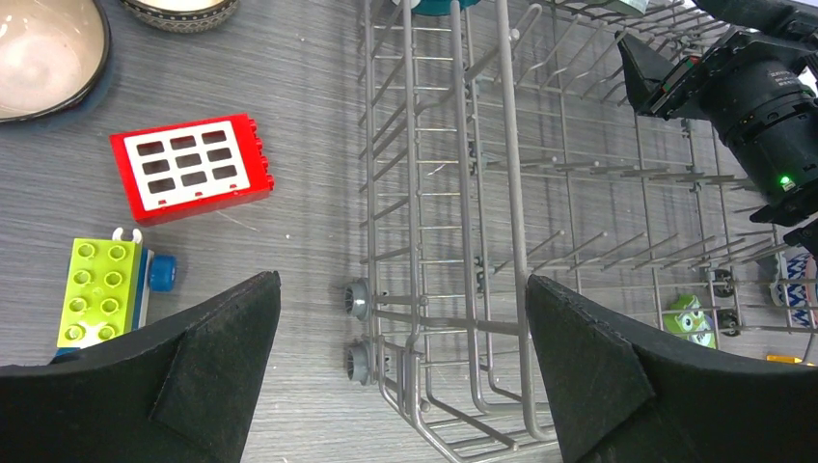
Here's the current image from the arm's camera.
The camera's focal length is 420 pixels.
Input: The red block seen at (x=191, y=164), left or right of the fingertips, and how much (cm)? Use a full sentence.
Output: The lateral shift required before the jaws line up with the red block seen at (x=191, y=164) is 15.8 cm to the left.
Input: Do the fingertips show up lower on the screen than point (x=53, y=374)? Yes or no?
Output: No.
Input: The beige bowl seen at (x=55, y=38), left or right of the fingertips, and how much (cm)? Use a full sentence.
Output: The lateral shift required before the jaws line up with the beige bowl seen at (x=55, y=38) is 25.7 cm to the left.
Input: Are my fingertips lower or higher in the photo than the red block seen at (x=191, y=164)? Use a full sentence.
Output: In the photo, the fingertips appear lower than the red block seen at (x=191, y=164).
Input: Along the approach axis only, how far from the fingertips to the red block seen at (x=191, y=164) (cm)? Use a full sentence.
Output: Only counting the approach direction, the red block seen at (x=191, y=164) is forward of the fingertip plane by 15.4 cm.
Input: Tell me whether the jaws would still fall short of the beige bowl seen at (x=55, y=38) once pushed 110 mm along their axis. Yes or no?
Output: yes
